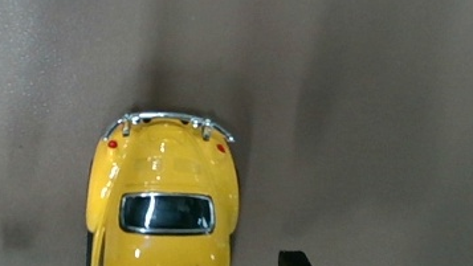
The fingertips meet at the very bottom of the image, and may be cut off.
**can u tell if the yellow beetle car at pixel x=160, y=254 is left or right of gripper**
Right

